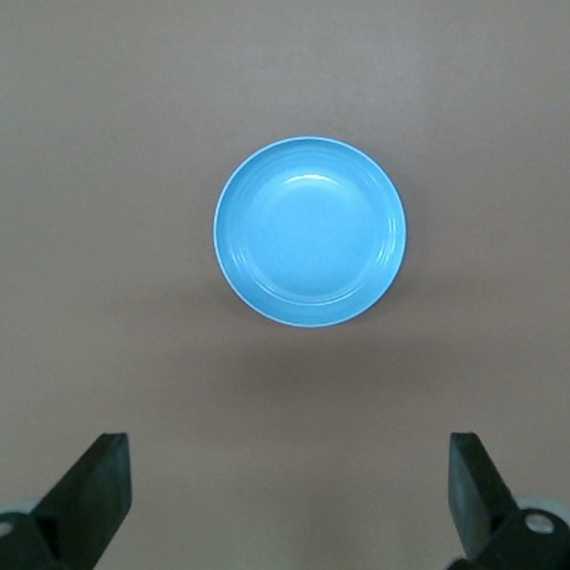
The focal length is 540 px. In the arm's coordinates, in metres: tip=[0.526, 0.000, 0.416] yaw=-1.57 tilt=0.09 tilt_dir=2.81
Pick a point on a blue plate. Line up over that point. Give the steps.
Blue plate: pixel (310, 216)
Spot straight below the gripper: (326, 230)
Offset right in the image ~ -0.017 m
Offset up in the image ~ 0.015 m
Image right, in the arm's axes = (cos(yaw), sin(yaw)) = (cos(-1.57), sin(-1.57)) = (0.001, -1.000)
Image up, in the arm's axes = (-sin(yaw), cos(yaw)) = (1.000, 0.001)
Move = offset right * image right + offset up * image up = -0.017 * (0.001, -1.000) + 0.015 * (1.000, 0.001) = (0.015, 0.017) m
Target = tip + move = (0.526, 0.000) + (0.015, 0.017) = (0.541, 0.017) m
Distance to move = sqrt(0.015**2 + 0.017**2) = 0.023 m
Already lined up (within 0.02 m)? 0.023 >= 0.02, so no
